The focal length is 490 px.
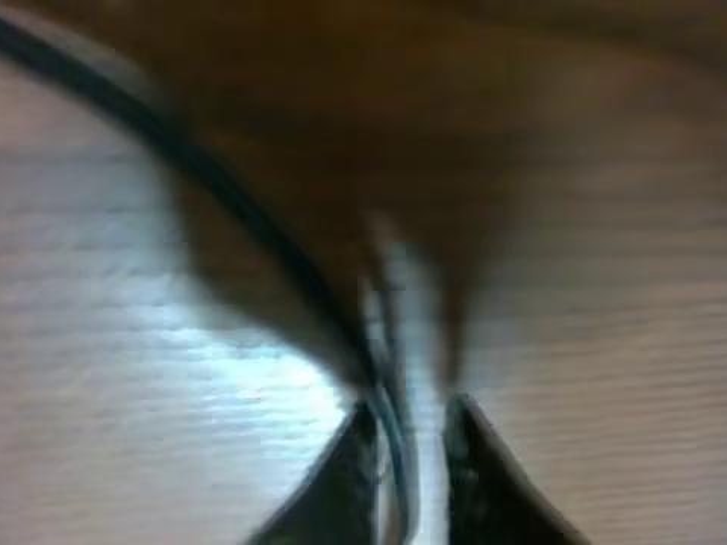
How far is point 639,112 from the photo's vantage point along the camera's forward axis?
0.244ft

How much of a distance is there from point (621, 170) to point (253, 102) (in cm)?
6.0

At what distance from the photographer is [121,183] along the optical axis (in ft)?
0.254

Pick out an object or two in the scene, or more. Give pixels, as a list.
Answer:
- black cable [224,197]

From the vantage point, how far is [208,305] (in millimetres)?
89

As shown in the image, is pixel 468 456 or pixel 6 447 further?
pixel 6 447

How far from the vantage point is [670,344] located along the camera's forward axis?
0.325ft

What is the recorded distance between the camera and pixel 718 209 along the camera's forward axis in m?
0.084

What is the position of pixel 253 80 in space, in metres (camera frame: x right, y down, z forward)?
(-0.015, -0.027, 0.071)

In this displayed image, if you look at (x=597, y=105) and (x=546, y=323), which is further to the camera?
(x=546, y=323)

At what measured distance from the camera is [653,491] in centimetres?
12.4

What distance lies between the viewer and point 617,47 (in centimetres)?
7.0

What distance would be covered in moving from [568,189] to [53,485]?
0.121 meters

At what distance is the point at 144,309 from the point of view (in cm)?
8.9

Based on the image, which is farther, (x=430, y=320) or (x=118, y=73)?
(x=430, y=320)

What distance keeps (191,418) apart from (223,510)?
30 millimetres

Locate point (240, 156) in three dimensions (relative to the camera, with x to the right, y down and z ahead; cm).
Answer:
(-1.9, -1.8, 7.6)

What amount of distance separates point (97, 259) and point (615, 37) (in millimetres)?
88
